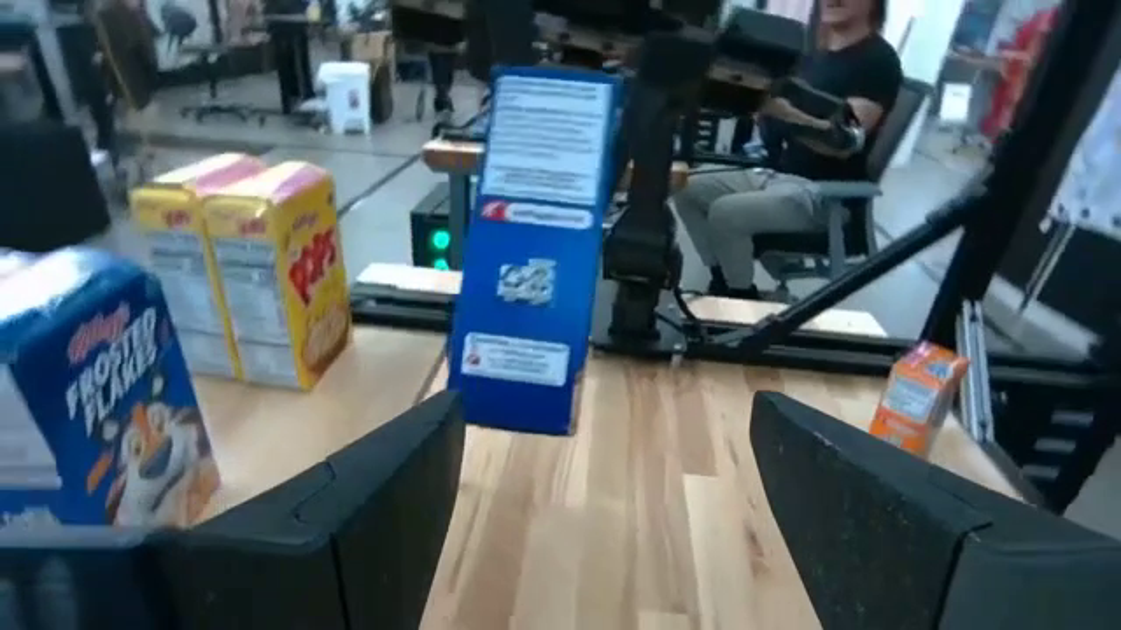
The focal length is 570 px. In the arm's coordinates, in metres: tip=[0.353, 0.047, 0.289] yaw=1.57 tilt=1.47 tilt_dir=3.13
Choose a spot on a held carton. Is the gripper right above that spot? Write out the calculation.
Held carton: at (531, 245)
Where the gripper would land: below the picture
Gap right in the picture ≈ -0.020 m
Gap up in the picture ≈ 0.081 m
Picture right, in the arm's axes = (cos(yaw), sin(yaw)) = (cos(1.57), sin(1.57)) = (0.001, 1.000)
Picture up, in the arm's axes = (-sin(yaw), cos(yaw)) = (-1.000, 0.001)
Move = gap right × picture right + gap up × picture up = -0.020 × (0.001, 1.000) + 0.081 × (-1.000, 0.001) = (-0.081, -0.020) m
New position = tip + move = (0.353, 0.047) + (-0.081, -0.020) = (0.272, 0.027) m
Distance to move = √((-0.081)² + (-0.020)²) = 0.083 m
Lined up (within 0.02 m)? 0.083 ≥ 0.02, so no
